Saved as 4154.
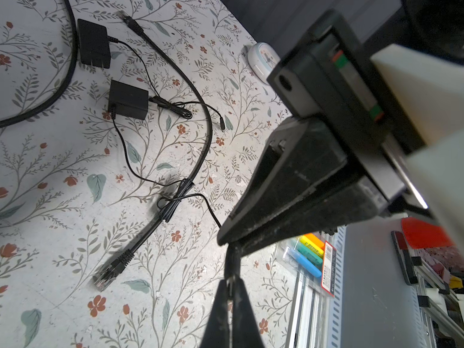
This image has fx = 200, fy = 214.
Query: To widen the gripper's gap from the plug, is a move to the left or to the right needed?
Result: right
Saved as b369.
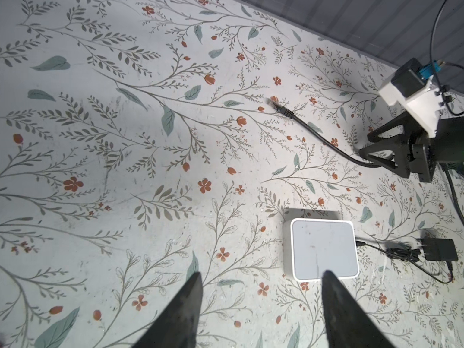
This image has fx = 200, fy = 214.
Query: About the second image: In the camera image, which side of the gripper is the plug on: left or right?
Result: right
